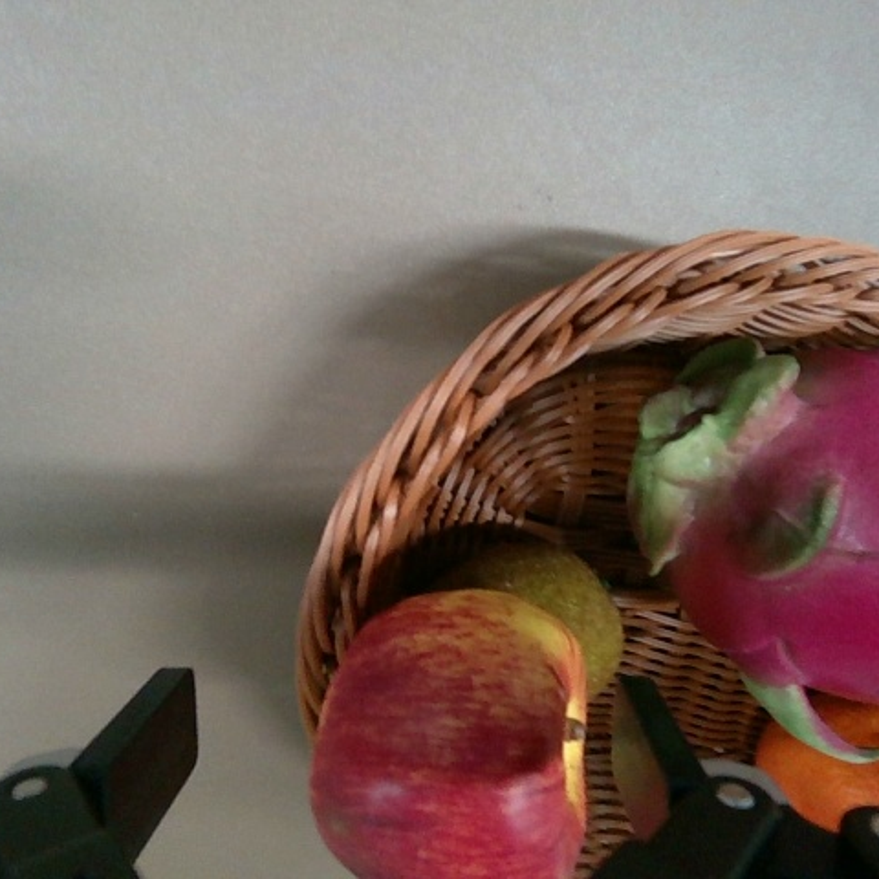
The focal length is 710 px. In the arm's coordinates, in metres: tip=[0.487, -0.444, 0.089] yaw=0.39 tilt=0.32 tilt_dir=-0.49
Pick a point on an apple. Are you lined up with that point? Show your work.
Apple: pixel (445, 753)
Where the gripper would land: (406, 715)
Error right in the picture ≈ 0.005 m
Error up in the picture ≈ 0.008 m, ignoring height (the point only appears below the landing spot because of the viewpoint)
Picture right, in the arm's axes = (cos(yaw), sin(yaw)) = (cos(0.39), sin(0.39)) = (0.925, 0.380)
Picture up, in the arm's axes = (-sin(yaw), cos(yaw)) = (-0.380, 0.925)
Move = error right · picture right + error up · picture up = 0.005 · (0.925, 0.380) + 0.008 · (-0.380, 0.925) = (0.002, 0.009) m
Goal = tip + move = (0.487, -0.444) + (0.002, 0.009) = (0.489, -0.435) m
Distance to move = √(0.002² + 0.009²) = 0.009 m
Lined up (within 0.02 m)? 0.009 < 0.02, so yes
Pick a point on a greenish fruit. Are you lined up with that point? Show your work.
Greenish fruit: pixel (564, 586)
Where the gripper would land: (406, 715)
Error right in the picture ≈ 0.054 m
Error up in the picture ≈ 0.004 m
Picture right, in the arm's axes = (cos(yaw), sin(yaw)) = (cos(0.39), sin(0.39)) = (0.925, 0.380)
Picture up, in the arm's axes = (-sin(yaw), cos(yaw)) = (-0.380, 0.925)
Move = error right · picture right + error up · picture up = 0.054 · (0.925, 0.380) + 0.004 · (-0.380, 0.925) = (0.048, 0.024) m
Goal = tip + move = (0.487, -0.444) + (0.048, 0.024) = (0.535, -0.420) m
Distance to move = √(0.048² + 0.024²) = 0.054 m
Lined up (within 0.02 m)? 0.054 ≥ 0.02, so no
